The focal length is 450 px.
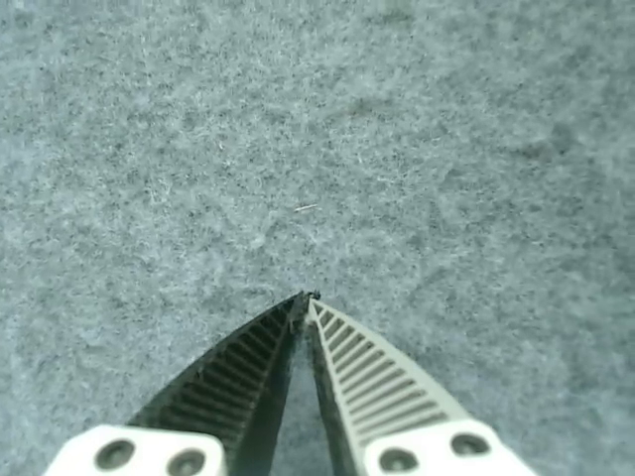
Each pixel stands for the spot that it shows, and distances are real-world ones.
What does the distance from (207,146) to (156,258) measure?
0.041 meters

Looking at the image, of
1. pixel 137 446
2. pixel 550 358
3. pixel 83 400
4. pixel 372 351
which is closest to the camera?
pixel 137 446

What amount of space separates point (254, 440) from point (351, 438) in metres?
0.020

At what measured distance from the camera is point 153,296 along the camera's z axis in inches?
5.80

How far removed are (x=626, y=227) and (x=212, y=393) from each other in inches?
4.67

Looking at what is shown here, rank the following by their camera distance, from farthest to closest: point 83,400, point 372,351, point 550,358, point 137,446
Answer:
1. point 83,400
2. point 550,358
3. point 372,351
4. point 137,446

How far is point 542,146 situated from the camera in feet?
0.433

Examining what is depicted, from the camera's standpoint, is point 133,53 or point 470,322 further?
point 133,53

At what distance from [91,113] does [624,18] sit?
6.86 inches

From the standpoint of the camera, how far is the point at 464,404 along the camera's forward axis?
0.128m

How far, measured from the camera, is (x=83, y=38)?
163 mm

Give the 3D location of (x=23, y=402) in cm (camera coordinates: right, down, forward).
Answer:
(-9.9, 5.5, 15.1)

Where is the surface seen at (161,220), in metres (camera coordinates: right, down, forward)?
(-0.052, -0.006, 0.150)

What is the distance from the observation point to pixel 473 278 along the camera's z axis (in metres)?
0.131

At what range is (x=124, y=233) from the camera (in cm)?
15.1

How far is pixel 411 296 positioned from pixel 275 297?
0.137 ft

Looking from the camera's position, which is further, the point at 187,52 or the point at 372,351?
the point at 187,52

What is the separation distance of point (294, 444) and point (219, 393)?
0.052m

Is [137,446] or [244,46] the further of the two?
[244,46]

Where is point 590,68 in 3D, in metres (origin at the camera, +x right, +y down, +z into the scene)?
(0.081, -0.050, 0.132)

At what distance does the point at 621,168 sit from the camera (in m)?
0.128

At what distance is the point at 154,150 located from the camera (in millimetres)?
153

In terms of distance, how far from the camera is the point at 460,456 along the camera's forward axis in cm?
7.3
